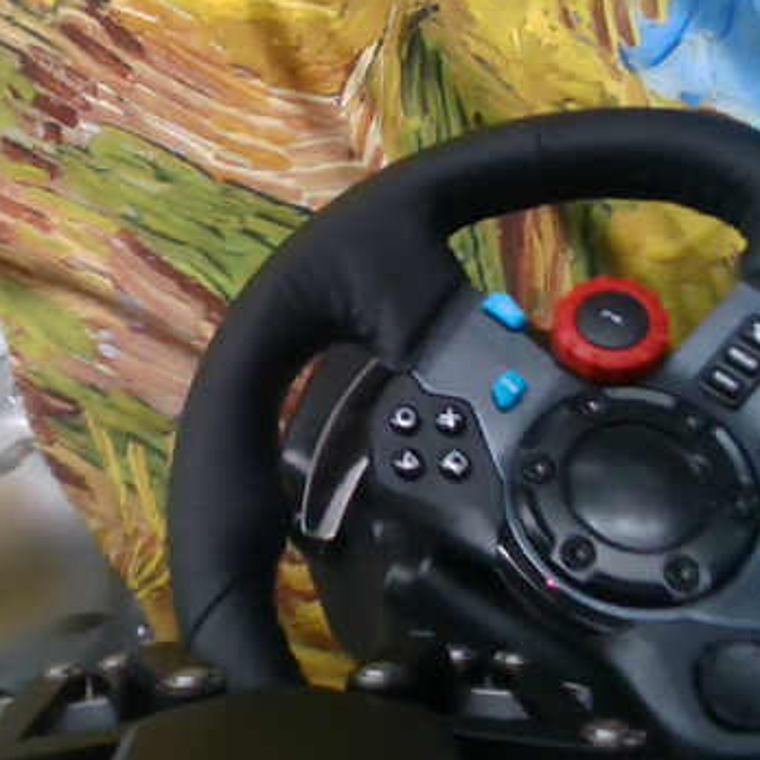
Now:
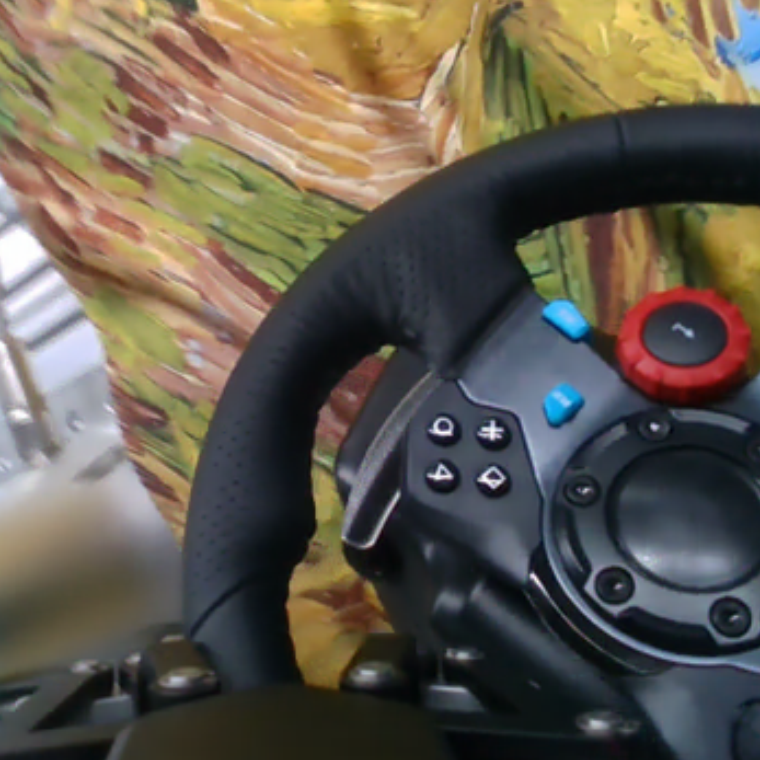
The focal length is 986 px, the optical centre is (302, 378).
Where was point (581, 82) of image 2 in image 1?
[495, 83]
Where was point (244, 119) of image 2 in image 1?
[159, 110]
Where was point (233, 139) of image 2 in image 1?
[147, 129]
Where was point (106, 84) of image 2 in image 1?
[9, 72]
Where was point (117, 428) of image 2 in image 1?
[24, 419]
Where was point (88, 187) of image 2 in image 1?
out of view
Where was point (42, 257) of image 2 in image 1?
out of view
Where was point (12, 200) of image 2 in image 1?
out of view
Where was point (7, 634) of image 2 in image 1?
out of view
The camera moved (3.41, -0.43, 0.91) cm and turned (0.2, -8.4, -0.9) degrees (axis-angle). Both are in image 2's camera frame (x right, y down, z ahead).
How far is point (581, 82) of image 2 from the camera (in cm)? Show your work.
Match in image 1: (495, 83)
Lens distortion: small
Without the rotation = (495, 83) rotated by (-0.2, 8.4, 0.9) degrees = (655, 79)
Shift in x = 655 − 581 = 74 px
Pixels from centre = 655 − 302 = 353 px
Depth = (focal length × move right − pixels from centre × move ahead) ÷ shift = (986 × 3.41 − 353 × 0.91) ÷ 74 = (3362.26 − 321.23) ÷ 74 = 3041.03 ÷ 74 = 41.1 cm
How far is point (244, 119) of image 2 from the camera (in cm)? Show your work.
Match in image 1: (159, 110)
Lens distortion: small
Without the rotation = (159, 110) rotated by (-0.2, 8.4, 0.9) degrees = (309, 115)
Shift in x = 309 − 244 = 65 px
Pixels from centre = 309 − 302 = 7 px
Depth = (focal length × move right − pixels from centre × move ahead) ÷ shift = (986 × 3.41 − 7 × 0.91) ÷ 65 = (3362.26 − 6.37) ÷ 65 = 3355.89 ÷ 65 = 51.6 cm
